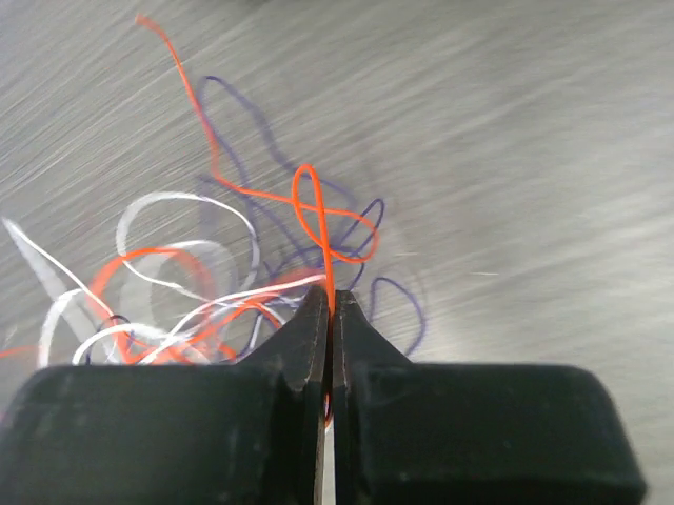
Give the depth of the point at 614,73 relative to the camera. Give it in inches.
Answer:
8.3
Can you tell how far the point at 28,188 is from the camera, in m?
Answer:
0.358
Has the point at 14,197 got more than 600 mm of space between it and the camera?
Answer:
no
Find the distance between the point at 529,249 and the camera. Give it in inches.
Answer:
9.3
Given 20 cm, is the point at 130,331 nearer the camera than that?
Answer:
no
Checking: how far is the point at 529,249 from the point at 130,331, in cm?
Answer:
31.1
